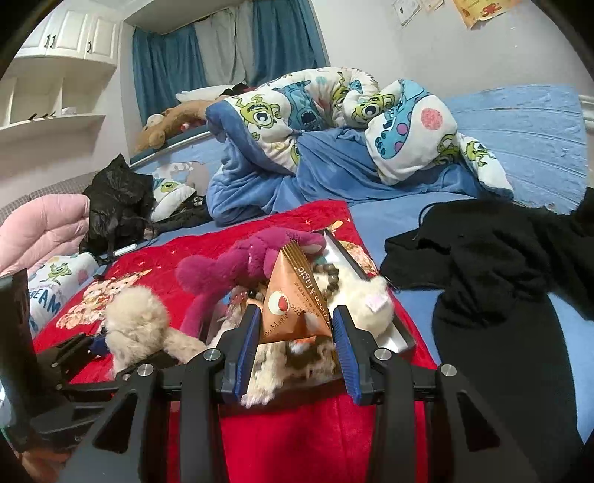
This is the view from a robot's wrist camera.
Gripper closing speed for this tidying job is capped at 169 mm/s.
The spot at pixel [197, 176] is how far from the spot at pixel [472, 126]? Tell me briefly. That's roughly 58.2 inches.
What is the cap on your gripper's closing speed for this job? 169 mm/s
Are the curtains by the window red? No, they're blue and grey.
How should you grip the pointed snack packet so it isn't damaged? Gently, without crushing or puncturing it.
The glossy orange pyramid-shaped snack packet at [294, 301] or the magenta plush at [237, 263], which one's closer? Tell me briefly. The glossy orange pyramid-shaped snack packet is closest.
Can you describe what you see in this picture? My gripper is holding a shiny orange packet over a red blanket and a tray of plush toys, on a bed with blue sheets, a rumpled cartoon-print quilt and black clothing.
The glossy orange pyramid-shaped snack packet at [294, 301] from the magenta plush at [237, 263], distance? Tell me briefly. I get 6.5 inches.
